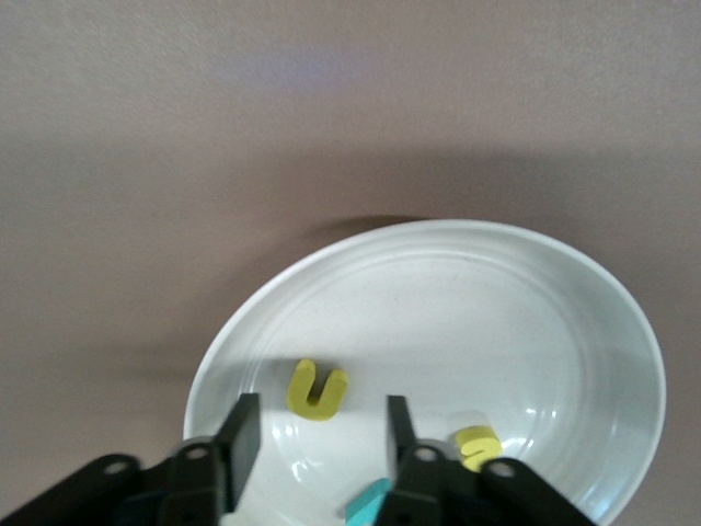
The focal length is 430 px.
Prompt: How far is point (451,152) from the beige plate @ (569,328)? [cm]
Response: approx 9.0 centimetres

Prompt: Under 9 centimetres from the camera, the beige plate @ (569,328)? Reply YES or NO.
Response: NO.

Prompt: distance from camera to point (262,239)? [cm]
Response: Close to 16.9 centimetres.

Prompt: If I'm looking through this camera, how far away is point (145,224)? [cm]
Response: Its depth is about 16.5 centimetres.

Prompt: Determine whether point (451,152) is positioned farther from the camera than point (400,455). Reply YES or NO.
Response: YES.

Prompt: Let me check the distance from point (560,456) to point (400,455). [cm]
Response: I'd say 12.6 centimetres.

Prompt: More than 30 centimetres between the camera and point (7,277)? Reply YES or NO.
Response: NO.

